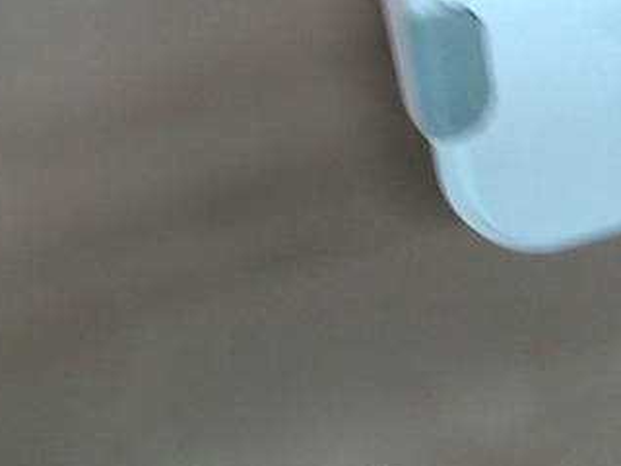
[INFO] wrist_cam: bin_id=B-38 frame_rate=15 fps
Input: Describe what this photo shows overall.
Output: A blurry close-up shows a plain brownish-grey surface filling most of the view. In the upper right, part of a pale, bluish-white object with a rounded corner is visible, with a darker grey-blue rounded section near its left edge. The rest of that object is cut off by the frame.
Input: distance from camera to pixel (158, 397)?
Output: Depth: 59.6 centimeters.
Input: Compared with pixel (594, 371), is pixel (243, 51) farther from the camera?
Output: no
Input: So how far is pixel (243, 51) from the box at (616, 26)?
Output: Around 22.0 centimeters.
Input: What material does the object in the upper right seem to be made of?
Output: Smooth, hard plastic
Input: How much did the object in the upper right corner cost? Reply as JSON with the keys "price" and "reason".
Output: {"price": null, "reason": "The photo can't show what the object cost, and no price is visible."}
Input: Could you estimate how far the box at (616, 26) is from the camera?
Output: The box at (616, 26) sits about 39.7 centimeters away.
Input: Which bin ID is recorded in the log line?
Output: The recorded bin ID is B-38.
